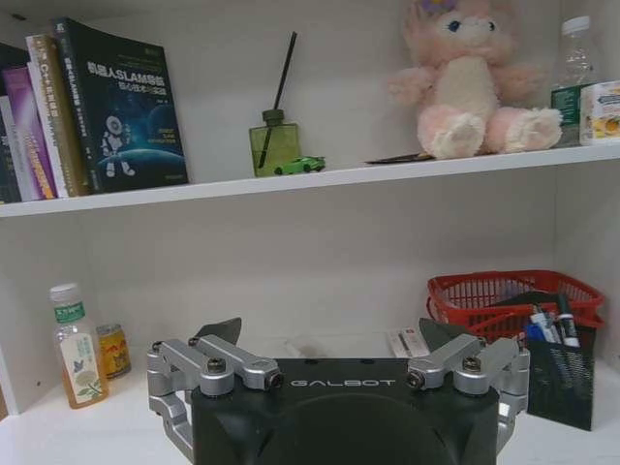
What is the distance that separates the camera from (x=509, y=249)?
723 millimetres

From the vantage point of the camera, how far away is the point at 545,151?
46.9 centimetres

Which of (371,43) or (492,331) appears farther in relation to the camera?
(371,43)

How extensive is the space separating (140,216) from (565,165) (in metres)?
0.804

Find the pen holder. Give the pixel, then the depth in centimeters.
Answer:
[562, 373], 46.6 centimeters

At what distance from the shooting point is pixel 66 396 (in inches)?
25.78

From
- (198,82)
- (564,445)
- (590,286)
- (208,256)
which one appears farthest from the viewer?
(208,256)

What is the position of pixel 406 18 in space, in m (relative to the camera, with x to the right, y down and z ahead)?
(0.156, -0.363, 0.626)

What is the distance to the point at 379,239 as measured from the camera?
0.740 m

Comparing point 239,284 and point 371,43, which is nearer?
point 371,43

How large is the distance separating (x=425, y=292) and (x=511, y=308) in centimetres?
20.8

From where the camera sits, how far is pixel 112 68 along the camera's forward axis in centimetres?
60.7

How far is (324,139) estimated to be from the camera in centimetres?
71.4

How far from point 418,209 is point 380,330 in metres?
0.256

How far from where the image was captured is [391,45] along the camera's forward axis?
67.0 centimetres

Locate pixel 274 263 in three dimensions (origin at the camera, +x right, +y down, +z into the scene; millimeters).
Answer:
(-75, 52, 770)

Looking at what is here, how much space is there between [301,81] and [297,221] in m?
0.259

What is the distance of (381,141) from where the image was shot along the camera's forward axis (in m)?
0.706
